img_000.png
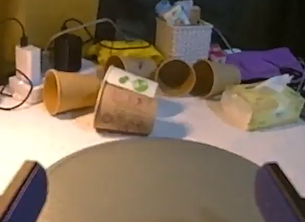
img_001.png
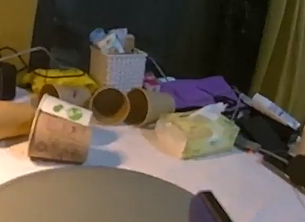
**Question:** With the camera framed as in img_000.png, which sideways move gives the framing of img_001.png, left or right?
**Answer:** right

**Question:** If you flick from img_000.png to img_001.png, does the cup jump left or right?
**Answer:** left

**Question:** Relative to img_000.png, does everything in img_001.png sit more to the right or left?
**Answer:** left

